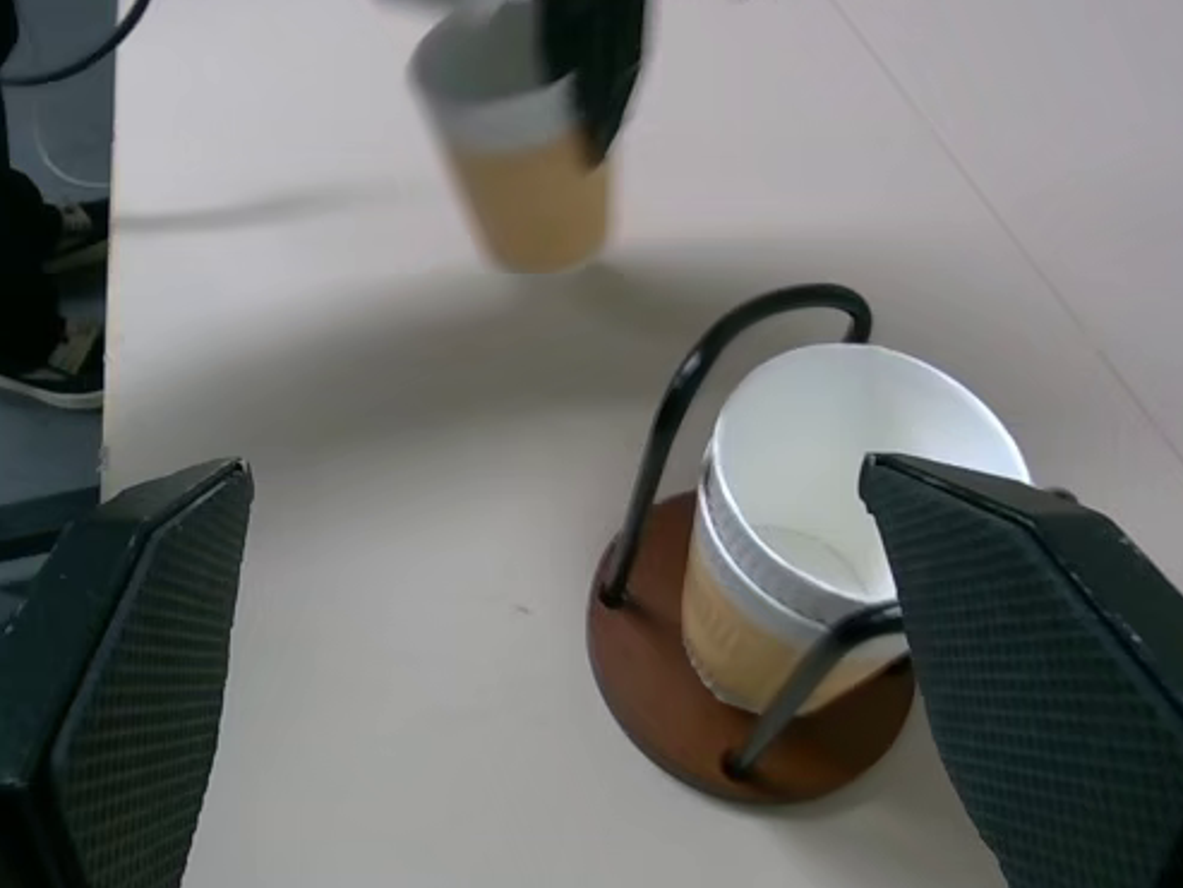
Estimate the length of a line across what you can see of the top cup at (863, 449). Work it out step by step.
Physical span ≈ 6.6 cm
Edge pixels: (736, 561), (947, 376)
Span in pixels = sqrt((947 - 736)^2 + (561 - 376)^2) = 281 px
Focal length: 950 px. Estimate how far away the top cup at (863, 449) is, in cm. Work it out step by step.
Distance = focal length * physical span / span in pixels = 950 * 6.6 / 281 = 22.3 cm
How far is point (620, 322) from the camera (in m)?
0.386
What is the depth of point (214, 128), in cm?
45.7
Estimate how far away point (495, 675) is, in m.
0.307
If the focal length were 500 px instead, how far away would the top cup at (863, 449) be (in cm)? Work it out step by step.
Distance = focal length * physical span / span in pixels = 500 * 6.6 / 281 = 11.7 cm
